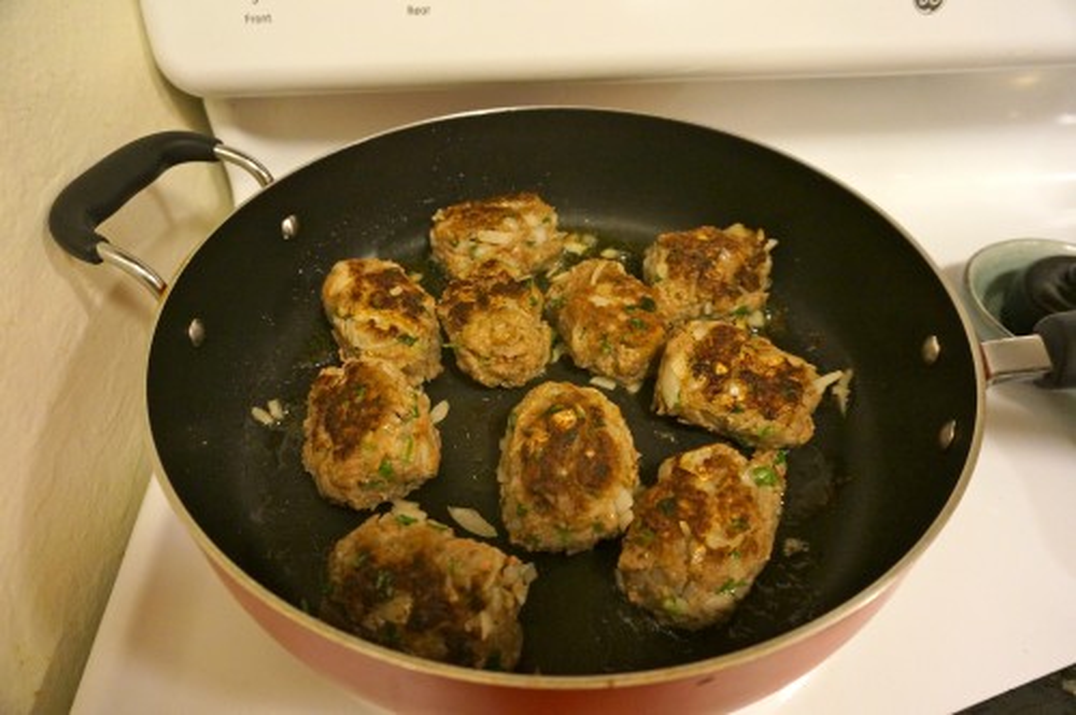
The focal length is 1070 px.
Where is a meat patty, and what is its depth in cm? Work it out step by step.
Location: (429, 591)
Edge pixels: (330, 556), (521, 629)
Size in pixels = √((521 - 330)² + (629 - 556)²) = 204 px
True size ≈ 6.5 cm
Distance = focal length × true size / size in pixels = 1070 × 6.5 / 204 = 34.1 cm
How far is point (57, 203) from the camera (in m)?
0.35
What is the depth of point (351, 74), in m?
0.40
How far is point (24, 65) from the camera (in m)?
0.35
